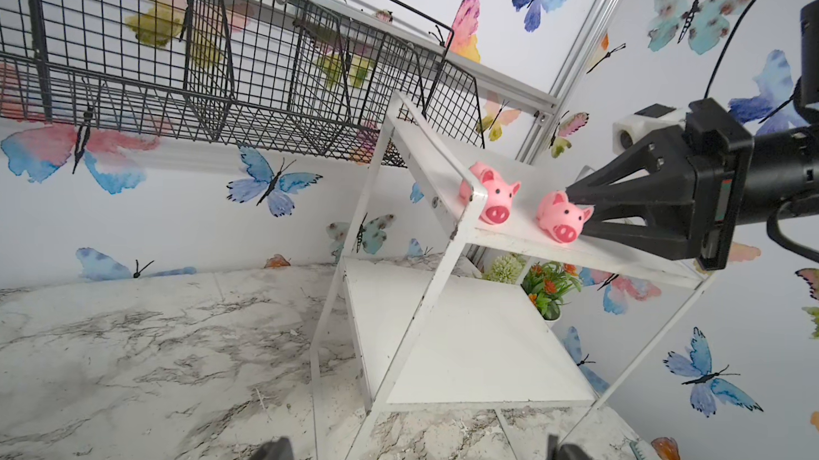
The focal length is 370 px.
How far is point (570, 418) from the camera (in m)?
0.65
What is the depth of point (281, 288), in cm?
61.4
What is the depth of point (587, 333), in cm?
81.5
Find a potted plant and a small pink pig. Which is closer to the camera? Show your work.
Potted plant: at (550, 279), depth ≈ 65.0 cm
Small pink pig: at (561, 219), depth ≈ 26.4 cm
Compare the depths: 26.4 < 65.0
Closer: small pink pig
